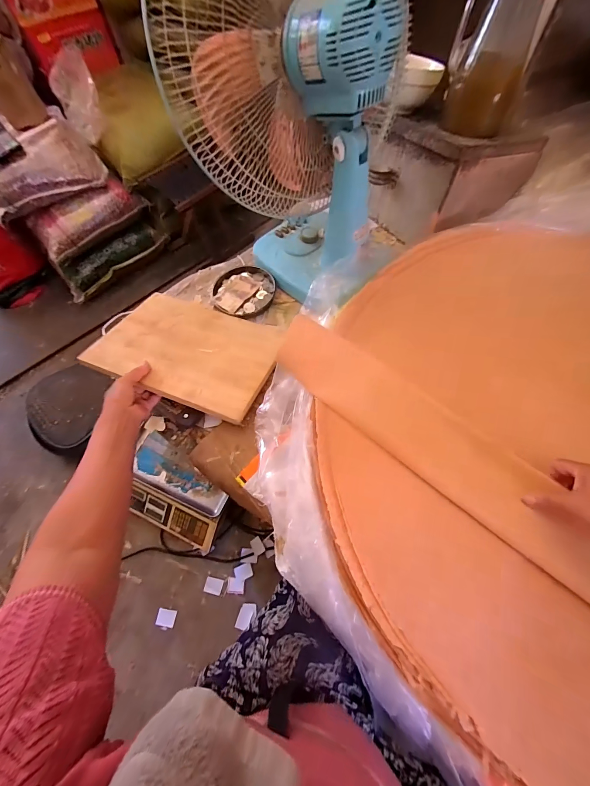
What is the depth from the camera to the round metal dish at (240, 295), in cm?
67.0
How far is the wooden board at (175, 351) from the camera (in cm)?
57.6
